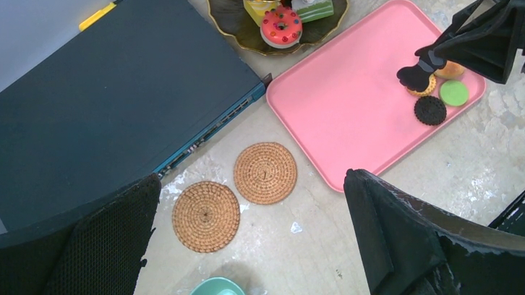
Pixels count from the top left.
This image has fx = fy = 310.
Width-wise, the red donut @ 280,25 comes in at 6.6 cm.
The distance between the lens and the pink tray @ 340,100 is 50.9 cm.
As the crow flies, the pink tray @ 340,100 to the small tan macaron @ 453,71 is 17.7 cm.
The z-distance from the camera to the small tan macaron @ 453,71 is 47.8 cm.
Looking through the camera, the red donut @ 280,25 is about 50.1 cm away.
